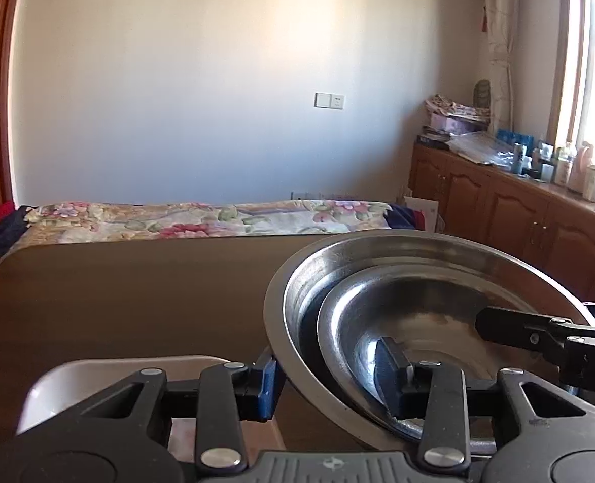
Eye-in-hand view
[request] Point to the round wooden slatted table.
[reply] The camera can't see the round wooden slatted table from here.
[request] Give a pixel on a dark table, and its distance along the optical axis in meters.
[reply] (129, 294), 0.34 metres
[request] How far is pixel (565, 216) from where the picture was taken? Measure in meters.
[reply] 1.13 metres
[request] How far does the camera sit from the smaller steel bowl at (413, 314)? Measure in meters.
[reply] 0.21 metres
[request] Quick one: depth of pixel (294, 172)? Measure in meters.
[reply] 2.12 metres
